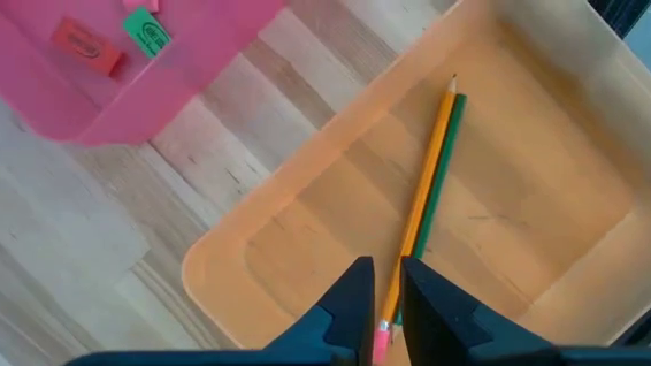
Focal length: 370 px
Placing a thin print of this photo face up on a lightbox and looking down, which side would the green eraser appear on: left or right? Left.
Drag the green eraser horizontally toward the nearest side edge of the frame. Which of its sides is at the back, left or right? Right.
